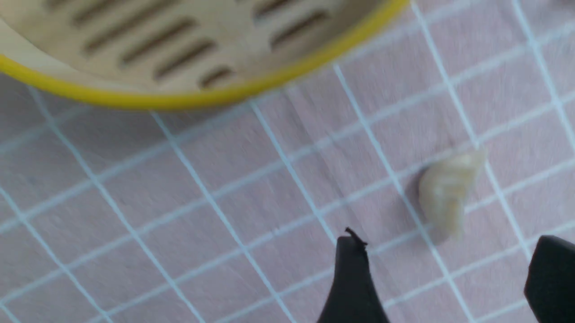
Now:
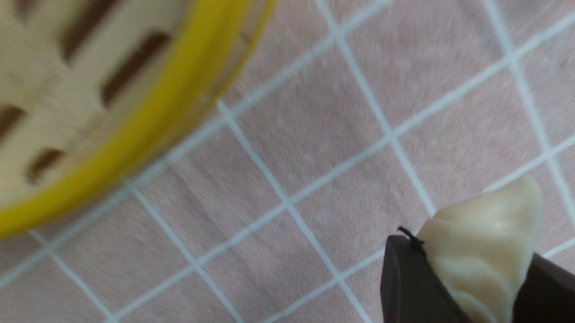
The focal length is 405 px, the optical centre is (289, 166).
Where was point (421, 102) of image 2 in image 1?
[475, 63]
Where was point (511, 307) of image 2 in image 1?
on the gripper
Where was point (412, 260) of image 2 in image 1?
on the gripper
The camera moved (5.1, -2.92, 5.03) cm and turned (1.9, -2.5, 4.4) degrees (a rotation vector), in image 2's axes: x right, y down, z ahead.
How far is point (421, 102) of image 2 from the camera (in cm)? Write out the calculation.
Same point in image 1: (475, 63)
Lens distortion: small
With the camera's turn undone = (475, 63) rotated by (-1.9, 2.5, -4.4) degrees = (487, 60)
Disparity in x = 487 - 421 = 66 px
Pixels from centre = 487 - 289 = 198 px
Depth = (focal length * move right - pixels from centre * move ahead) / disparity = (405 * 5.1 - 198 * 5.03) / 66 = (2065.5 - 995.94) / 66 = 1069.56 / 66 = 16.2 cm
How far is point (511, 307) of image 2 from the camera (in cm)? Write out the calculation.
Same point in image 1: it moves with the camera, so can't triangulate
Estimated depth: about 9.6 cm
